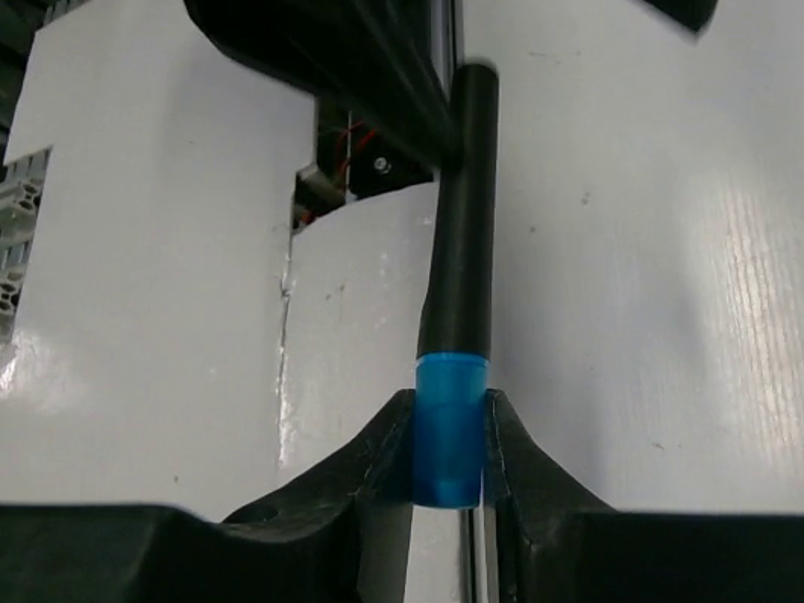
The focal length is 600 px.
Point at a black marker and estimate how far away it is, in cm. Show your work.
Location: (463, 224)
Opposite edges: (430, 284), (491, 287)
Size in the image = sqrt((491 - 430)^2 + (287 - 284)^2) = 61 px
Physical size ≈ 1.5 cm
Depth = focal length * physical size / size in the image = 600 * 1.5 / 61 = 14.8 cm
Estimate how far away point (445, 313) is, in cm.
13.6
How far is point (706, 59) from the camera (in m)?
0.382
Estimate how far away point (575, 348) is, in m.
0.363
